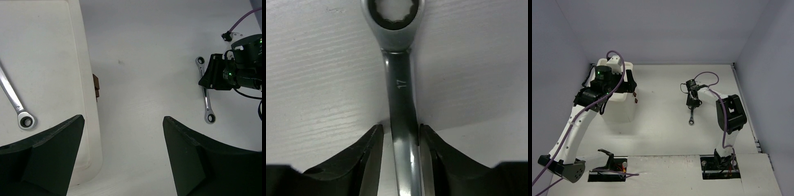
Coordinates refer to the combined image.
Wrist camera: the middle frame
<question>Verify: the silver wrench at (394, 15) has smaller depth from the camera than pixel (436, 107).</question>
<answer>yes</answer>
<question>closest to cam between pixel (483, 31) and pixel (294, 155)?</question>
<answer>pixel (483, 31)</answer>
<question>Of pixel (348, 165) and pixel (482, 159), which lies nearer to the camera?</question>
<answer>pixel (348, 165)</answer>
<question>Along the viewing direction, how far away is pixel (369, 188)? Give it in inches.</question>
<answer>3.6 inches</answer>
